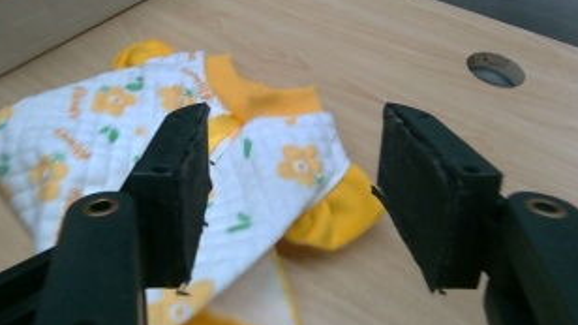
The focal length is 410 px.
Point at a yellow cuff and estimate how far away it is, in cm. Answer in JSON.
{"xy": [344, 215], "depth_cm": 23.8}
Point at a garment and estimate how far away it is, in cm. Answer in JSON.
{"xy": [62, 141], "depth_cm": 24.2}
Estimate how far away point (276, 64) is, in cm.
36.1
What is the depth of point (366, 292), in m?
0.225
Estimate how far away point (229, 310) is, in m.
0.217
